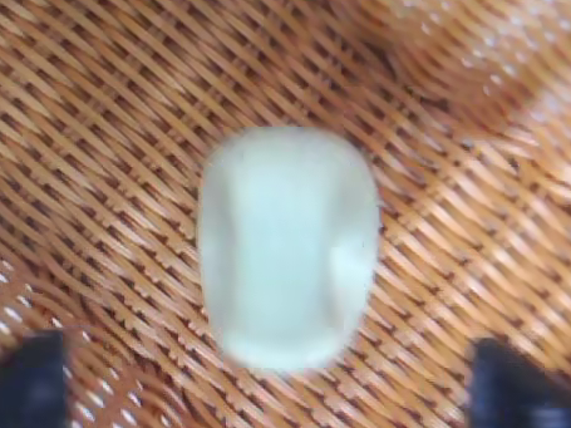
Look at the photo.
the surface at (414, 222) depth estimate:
18 cm
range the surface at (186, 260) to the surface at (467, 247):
8 cm
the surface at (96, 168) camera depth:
18 cm
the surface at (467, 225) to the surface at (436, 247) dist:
1 cm
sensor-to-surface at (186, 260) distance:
18 cm
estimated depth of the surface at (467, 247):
18 cm
